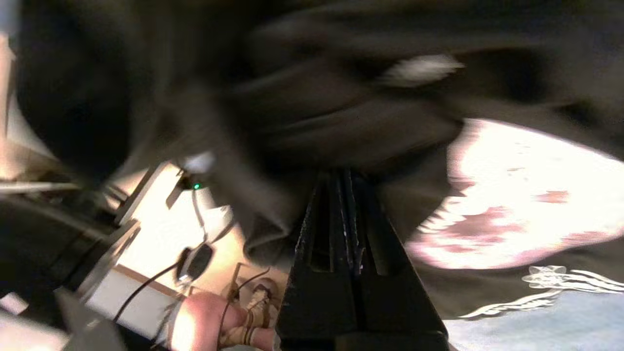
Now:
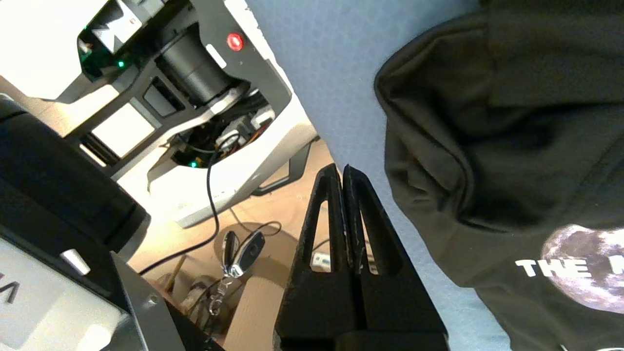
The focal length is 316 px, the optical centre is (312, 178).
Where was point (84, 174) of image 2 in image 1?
[47, 228]
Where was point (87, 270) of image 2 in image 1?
[23, 308]
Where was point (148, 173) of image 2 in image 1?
[166, 203]
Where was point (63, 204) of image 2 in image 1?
[26, 257]
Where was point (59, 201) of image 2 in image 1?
[22, 255]
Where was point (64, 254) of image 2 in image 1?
[5, 299]
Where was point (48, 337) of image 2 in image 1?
out of view
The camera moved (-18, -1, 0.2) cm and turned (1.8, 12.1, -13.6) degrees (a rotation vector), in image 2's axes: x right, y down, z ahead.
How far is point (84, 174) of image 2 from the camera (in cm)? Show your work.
Same point in image 1: (47, 228)
Lens distortion: small
Corrected for the turn = (47, 228) rotated by (-1.8, -12.1, 13.6) degrees = (-102, 163)
Parallax in x = -102 - 84 = -186 px
Pixels from centre = -102 - 312 = -414 px
Depth = (focal length * move right - pixels from centre * move ahead) / parallax = (316 * (-18) - (-414) * 0.2) / (-186) = (-5688 - (-82.8)) / (-186) = -5605.2 / (-186) = 30.1 cm
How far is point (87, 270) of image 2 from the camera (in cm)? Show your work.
Same point in image 1: (23, 308)
Lens distortion: small
Corrected for the turn = (23, 308) rotated by (-1.8, -12.1, 13.6) degrees = (-171, 256)
Parallax in x = -171 - 87 = -258 px
Pixels from centre = -171 - 312 = -483 px
Depth = (focal length * move right - pixels from centre * move ahead) / parallax = (316 * (-18) - (-483) * 0.2) / (-258) = (-5688 - (-96.6)) / (-258) = -5591.4 / (-258) = 21.7 cm
